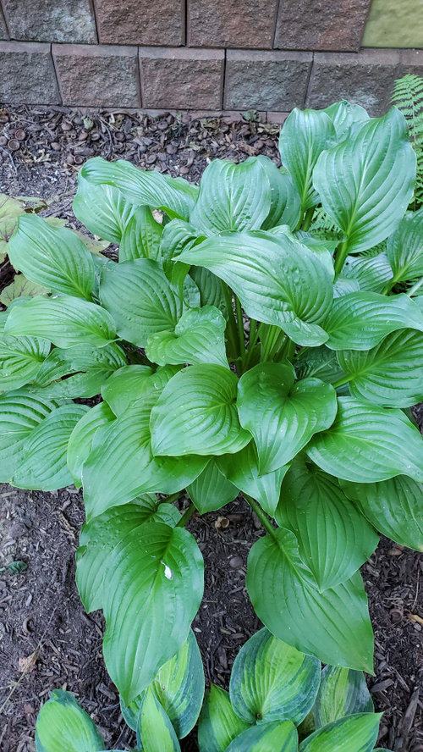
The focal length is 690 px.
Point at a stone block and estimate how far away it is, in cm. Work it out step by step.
Location: (354, 80)
Edge pixels: (309, 83), (398, 74)
Size in pixels = sqrt((398 - 309)**2 + (83 - 74)**2) = 89 px
Actual size ~ 26.0 cm
Distance = focal length * actual size / size in pixels = 690 * 26.0 / 89 = 201.6 cm
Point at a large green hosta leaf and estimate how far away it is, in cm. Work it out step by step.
Location: (140, 593)
Edge pixels: (133, 505), (145, 688)
Size in pixels = sqrt((145 - 133)**2 + (688 - 505)**2) = 183 px
Actual size ~ 27.9 cm
Distance = focal length * actual size / size in pixels = 690 * 27.9 / 183 = 105.2 cm
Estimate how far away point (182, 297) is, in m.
1.222
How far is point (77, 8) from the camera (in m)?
1.857
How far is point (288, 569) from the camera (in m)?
1.126
